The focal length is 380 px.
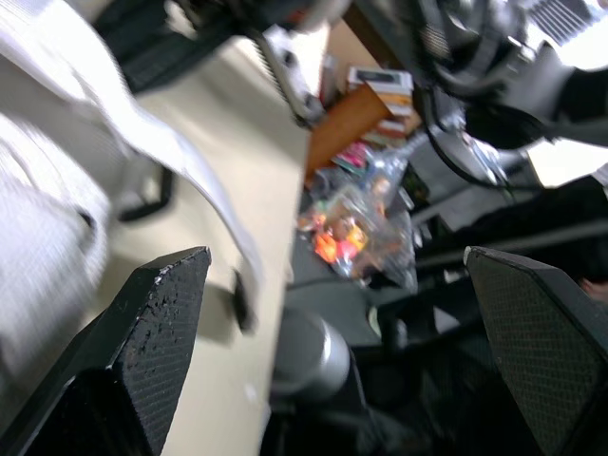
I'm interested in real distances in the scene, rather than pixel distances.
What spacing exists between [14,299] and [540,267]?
0.351 feet

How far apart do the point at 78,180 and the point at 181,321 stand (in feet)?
0.159

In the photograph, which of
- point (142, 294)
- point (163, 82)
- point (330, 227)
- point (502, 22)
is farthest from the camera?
point (330, 227)

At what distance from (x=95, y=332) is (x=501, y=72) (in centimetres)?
24.6

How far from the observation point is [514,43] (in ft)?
0.719

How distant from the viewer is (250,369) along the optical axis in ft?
0.491

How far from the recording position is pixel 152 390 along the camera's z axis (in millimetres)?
67

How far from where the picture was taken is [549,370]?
0.069m

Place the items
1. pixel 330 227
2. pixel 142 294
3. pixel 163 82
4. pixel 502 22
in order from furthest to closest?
pixel 330 227 > pixel 502 22 > pixel 163 82 > pixel 142 294

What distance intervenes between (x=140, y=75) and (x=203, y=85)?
0.082 m

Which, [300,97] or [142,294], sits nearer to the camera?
[142,294]

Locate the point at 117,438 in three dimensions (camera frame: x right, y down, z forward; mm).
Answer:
(-31, 35, 61)

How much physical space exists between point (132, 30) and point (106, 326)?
3.91 inches

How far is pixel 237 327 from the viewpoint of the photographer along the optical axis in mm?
154

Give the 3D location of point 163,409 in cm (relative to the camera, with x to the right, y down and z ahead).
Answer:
(-2.7, 3.5, 7.2)

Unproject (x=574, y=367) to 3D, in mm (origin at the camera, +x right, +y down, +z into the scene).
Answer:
(46, 23, 63)

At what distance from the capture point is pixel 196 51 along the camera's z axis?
0.139 m

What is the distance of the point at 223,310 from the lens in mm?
151

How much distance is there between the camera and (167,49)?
12.7cm

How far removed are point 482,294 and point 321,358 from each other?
0.268 meters

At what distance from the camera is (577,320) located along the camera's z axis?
0.207 feet

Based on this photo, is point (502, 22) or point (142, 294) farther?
point (502, 22)

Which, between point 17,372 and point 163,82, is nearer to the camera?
point 17,372
